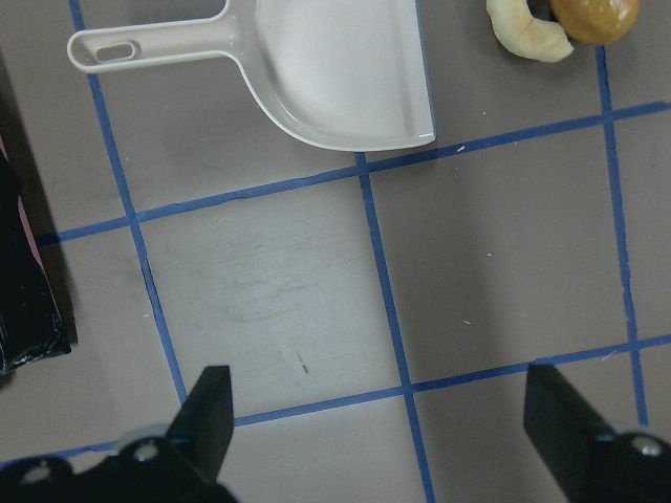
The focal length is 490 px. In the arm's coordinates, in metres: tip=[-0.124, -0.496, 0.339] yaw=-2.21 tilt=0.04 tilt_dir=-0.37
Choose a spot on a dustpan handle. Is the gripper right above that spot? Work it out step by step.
Dustpan handle: pixel (106, 49)
Spot straight below the gripper: (367, 233)
Offset right in the picture ≈ -0.212 m
Offset up in the picture ≈ 0.163 m
Picture right, in the arm's axes = (cos(yaw), sin(yaw)) = (cos(-2.21), sin(-2.21)) = (-0.597, -0.803)
Picture up, in the arm's axes = (-sin(yaw), cos(yaw)) = (0.803, -0.597)
Move = offset right × picture right + offset up × picture up = -0.212 × (-0.597, -0.803) + 0.163 × (0.803, -0.597) = (0.257, 0.073) m
New position = tip + move = (-0.124, -0.496) + (0.257, 0.073) = (0.133, -0.423) m
Distance to move = √(0.257² + 0.073²) = 0.267 m
Lined up (within 0.02 m)? 0.267 ≥ 0.02, so no
